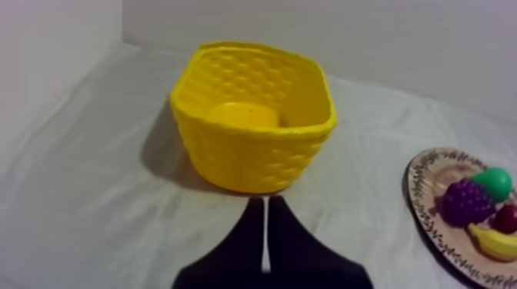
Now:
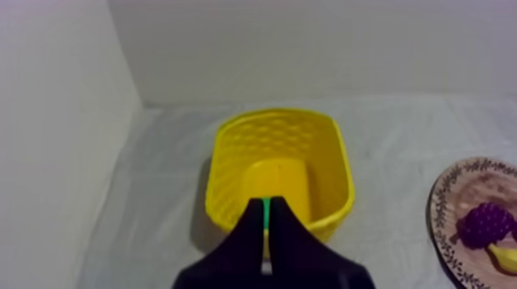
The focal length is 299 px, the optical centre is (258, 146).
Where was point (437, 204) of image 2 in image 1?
[414, 177]
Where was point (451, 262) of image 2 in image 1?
[431, 231]
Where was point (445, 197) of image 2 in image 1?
[423, 173]
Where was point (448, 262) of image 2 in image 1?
[428, 231]
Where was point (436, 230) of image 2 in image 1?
[414, 198]
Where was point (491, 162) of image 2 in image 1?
[469, 157]
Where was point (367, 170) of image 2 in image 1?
[342, 133]
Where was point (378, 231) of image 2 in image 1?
[352, 188]
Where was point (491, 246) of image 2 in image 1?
[471, 226]
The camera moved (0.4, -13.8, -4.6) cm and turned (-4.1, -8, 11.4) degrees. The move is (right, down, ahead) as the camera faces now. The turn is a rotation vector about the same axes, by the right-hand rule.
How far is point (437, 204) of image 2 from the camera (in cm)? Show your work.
Same point in image 1: (414, 177)
Lens distortion: too large to triangulate
Depth ≈ 44.0 cm
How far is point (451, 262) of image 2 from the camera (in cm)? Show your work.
Same point in image 1: (431, 231)
Lens distortion: too large to triangulate
Depth ≈ 36.1 cm
